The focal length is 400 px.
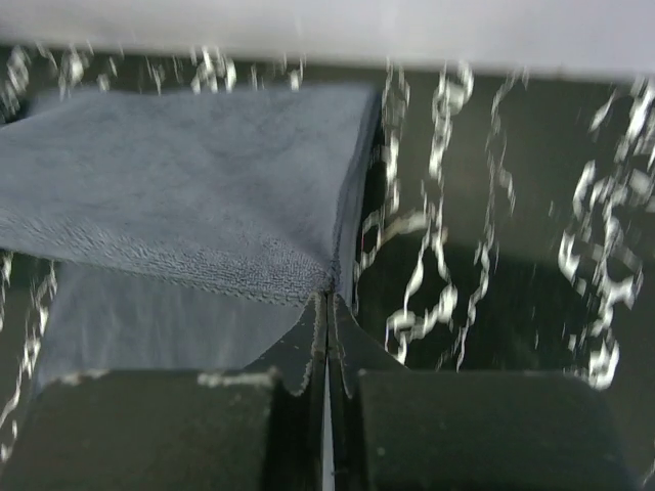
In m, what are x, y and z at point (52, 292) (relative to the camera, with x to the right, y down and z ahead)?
(-0.262, 0.040, 0.372)

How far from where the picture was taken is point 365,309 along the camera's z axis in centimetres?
30.3

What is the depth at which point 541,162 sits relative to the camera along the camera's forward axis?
11.37 inches

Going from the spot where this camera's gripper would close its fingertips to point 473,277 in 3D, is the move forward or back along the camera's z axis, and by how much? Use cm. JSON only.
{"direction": "forward", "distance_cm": 13.9}

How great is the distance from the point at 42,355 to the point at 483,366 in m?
0.38

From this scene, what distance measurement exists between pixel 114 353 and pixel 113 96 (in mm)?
242

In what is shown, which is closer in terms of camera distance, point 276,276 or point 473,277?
point 276,276

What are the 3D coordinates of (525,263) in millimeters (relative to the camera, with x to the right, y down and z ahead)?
(137, 10, 282)

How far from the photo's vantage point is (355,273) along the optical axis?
30.9cm

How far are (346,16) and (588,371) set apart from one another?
0.977 feet

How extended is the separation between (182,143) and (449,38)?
21.9cm

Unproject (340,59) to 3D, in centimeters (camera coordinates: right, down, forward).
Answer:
(0.7, -16.1, 33.8)

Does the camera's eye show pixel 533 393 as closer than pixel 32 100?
Yes

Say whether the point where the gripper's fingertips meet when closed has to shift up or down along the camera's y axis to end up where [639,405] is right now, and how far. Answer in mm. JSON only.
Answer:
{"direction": "down", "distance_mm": 80}

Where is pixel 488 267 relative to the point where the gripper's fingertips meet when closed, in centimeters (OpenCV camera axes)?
(11.5, -0.7, 13.8)

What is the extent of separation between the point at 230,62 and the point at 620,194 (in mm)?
333

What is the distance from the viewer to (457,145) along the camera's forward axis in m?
0.30

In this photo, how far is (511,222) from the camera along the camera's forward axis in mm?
288

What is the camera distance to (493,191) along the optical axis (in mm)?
294

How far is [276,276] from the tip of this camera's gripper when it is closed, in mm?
40

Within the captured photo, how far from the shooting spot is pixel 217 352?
12.69 inches

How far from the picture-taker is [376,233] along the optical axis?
309mm

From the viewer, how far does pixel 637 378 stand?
0.26 m

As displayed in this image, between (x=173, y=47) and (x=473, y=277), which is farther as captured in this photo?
(x=173, y=47)

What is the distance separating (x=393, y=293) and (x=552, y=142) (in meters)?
0.16

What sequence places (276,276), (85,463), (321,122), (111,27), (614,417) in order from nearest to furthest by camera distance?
(85,463)
(276,276)
(614,417)
(321,122)
(111,27)

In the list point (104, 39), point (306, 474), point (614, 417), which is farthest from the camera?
point (104, 39)
